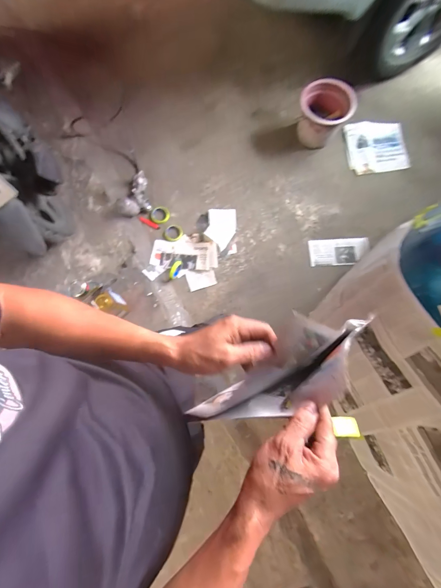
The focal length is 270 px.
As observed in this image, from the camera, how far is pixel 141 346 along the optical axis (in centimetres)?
34.0

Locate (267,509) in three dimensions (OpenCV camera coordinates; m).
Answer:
(0.046, 0.208, 0.261)

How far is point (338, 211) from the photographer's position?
4.895ft

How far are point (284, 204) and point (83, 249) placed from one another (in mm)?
1086

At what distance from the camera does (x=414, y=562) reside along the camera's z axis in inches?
44.60

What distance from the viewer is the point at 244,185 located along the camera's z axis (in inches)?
59.45

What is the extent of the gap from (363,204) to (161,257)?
1.147 m

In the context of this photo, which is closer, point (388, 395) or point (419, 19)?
point (388, 395)

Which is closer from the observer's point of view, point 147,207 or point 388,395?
point 388,395

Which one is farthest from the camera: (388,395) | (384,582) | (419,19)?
(419,19)

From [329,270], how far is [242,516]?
1.310 meters

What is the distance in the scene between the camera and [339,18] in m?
1.409

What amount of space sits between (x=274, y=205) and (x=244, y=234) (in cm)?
24.6

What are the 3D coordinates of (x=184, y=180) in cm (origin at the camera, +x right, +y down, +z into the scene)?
(-20.3, -63.4, 150.9)

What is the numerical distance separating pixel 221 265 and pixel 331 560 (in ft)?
4.591

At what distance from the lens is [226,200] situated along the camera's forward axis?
1476 millimetres

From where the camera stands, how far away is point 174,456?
354 mm

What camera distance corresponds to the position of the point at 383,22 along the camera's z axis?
1376mm

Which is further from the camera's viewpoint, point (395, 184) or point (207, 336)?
point (395, 184)

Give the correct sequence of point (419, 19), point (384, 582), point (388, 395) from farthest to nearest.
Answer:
point (419, 19) > point (384, 582) > point (388, 395)

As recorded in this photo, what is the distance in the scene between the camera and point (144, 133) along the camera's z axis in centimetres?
152.2

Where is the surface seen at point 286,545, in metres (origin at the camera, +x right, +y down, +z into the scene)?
(0.258, 0.978, 1.052)

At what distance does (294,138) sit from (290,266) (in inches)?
29.00
